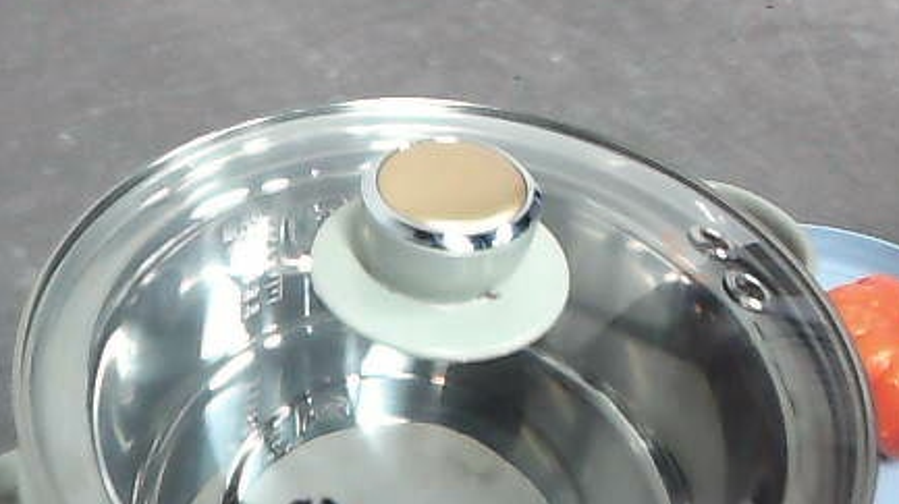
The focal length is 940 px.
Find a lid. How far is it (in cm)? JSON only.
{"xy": [625, 496], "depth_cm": 35.3}
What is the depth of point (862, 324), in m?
0.399
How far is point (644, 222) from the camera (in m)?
0.331
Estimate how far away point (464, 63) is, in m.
0.658
